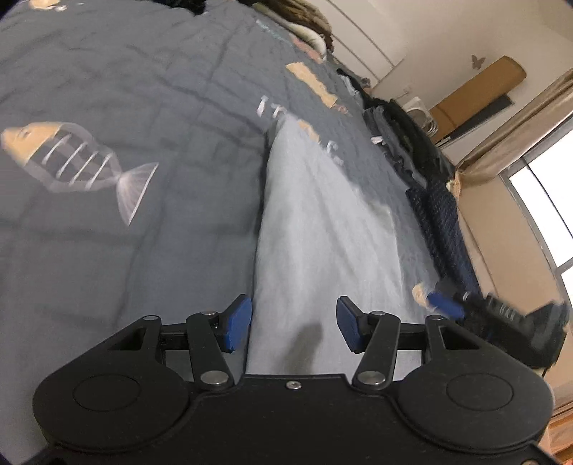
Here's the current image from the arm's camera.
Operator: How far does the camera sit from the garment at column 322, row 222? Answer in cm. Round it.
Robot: That's 25 cm.
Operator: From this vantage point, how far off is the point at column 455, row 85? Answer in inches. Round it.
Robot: Close to 65 in.
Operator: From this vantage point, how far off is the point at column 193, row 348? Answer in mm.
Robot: It's about 74 mm away.
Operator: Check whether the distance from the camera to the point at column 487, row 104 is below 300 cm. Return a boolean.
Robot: true
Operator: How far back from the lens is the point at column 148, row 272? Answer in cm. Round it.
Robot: Its depth is about 15 cm.
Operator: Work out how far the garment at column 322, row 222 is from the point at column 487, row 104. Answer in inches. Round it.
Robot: I'd say 82 in.
